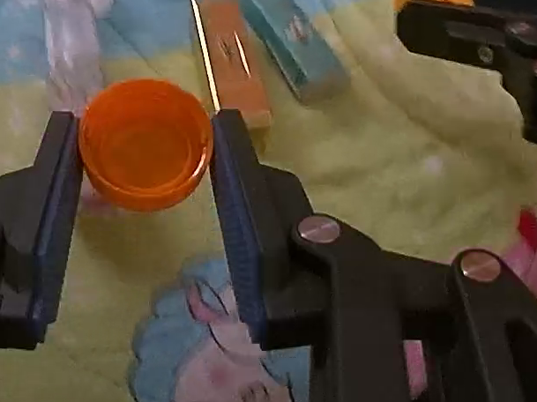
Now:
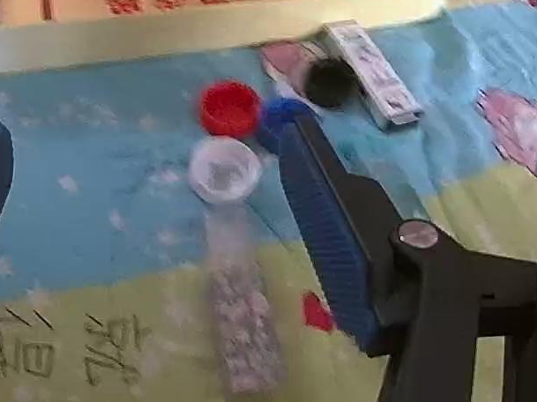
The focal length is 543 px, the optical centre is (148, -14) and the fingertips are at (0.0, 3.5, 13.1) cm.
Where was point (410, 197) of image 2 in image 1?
[293, 12]
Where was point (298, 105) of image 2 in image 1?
out of view
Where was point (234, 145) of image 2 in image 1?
out of view
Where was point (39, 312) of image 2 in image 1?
out of view
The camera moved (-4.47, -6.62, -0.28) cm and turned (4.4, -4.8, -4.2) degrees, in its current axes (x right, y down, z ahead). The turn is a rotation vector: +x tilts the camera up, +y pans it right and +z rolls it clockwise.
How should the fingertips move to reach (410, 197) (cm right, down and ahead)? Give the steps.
Same point in image 1: (293, 12)
Lens distortion: too large to triangulate
Depth ≈ 22.3 cm
Right of the camera ≈ 12.5 cm
Down from the camera ≈ 10.0 cm
From the fingertips = (right, down, depth) − fingertips = (12.5, 10.0, 22.3) − (0.0, 3.5, 13.1) = (12.5, 6.5, 9.2) cm
Would the fingertips close on that exact spot? no
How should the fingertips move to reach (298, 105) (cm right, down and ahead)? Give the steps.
Same point in image 1: out of view, so can't triangulate
Depth ≈ 25.8 cm
Right of the camera ≈ 7.5 cm
Down from the camera ≈ 5.9 cm
From the fingertips = (right, down, depth) − fingertips = (7.5, 5.9, 25.8) − (0.0, 3.5, 13.1) = (7.5, 2.4, 12.7) cm
Would the fingertips close on that exact spot? no
